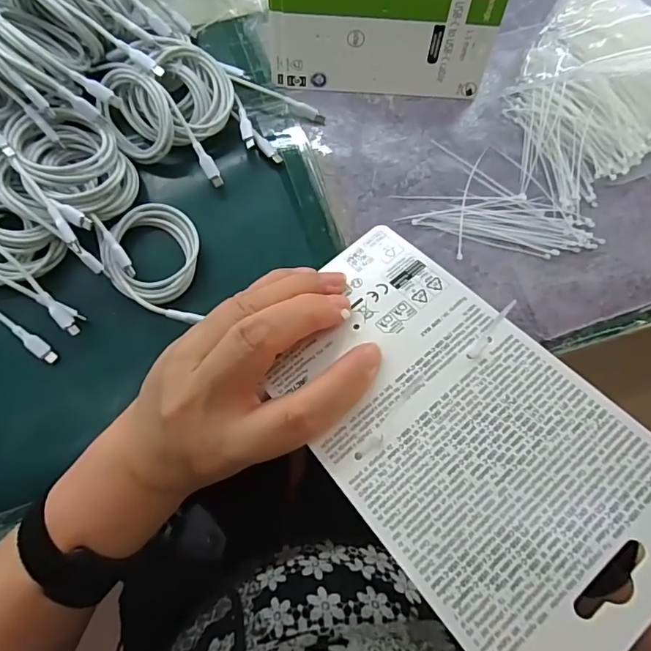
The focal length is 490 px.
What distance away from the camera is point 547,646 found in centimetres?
16.5

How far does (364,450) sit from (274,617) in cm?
26.3

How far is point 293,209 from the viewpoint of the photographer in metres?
0.419

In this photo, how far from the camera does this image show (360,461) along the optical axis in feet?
0.656

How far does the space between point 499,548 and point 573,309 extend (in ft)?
0.933

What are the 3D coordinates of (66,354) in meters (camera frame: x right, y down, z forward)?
(-0.210, 0.021, 0.394)

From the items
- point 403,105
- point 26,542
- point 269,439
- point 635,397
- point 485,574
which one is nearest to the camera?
point 485,574

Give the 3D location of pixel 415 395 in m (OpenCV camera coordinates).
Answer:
(0.037, 0.028, 0.207)

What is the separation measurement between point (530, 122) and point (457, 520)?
1.233 ft

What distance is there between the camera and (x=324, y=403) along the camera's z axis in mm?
197

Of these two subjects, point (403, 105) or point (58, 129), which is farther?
point (403, 105)

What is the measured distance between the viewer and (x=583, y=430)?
0.190 metres

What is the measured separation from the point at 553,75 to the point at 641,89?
0.080m

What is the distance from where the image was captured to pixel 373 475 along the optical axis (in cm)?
19.7

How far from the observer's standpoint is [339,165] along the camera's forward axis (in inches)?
16.65

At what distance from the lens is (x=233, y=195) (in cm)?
42.7

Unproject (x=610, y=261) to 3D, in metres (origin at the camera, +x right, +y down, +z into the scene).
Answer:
(0.242, -0.056, 0.410)

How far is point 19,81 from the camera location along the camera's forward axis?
35.5 centimetres

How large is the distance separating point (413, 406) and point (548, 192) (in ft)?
1.008

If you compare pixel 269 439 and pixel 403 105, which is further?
pixel 403 105

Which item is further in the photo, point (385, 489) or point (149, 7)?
point (149, 7)

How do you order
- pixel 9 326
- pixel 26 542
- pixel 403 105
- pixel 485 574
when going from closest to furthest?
pixel 485 574, pixel 26 542, pixel 9 326, pixel 403 105

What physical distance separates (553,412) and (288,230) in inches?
10.97
